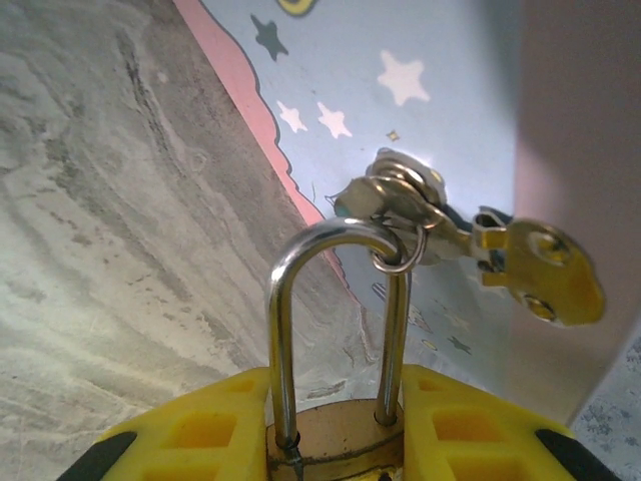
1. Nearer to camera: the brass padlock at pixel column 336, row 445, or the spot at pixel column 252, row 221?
That's the brass padlock at pixel column 336, row 445.
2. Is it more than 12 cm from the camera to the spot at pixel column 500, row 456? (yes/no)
No.
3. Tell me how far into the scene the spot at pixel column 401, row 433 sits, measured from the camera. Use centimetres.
Looks like 7.4 cm.
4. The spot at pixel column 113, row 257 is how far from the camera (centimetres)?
7.6 cm.
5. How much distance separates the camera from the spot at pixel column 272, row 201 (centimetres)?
It's 9.8 cm away.
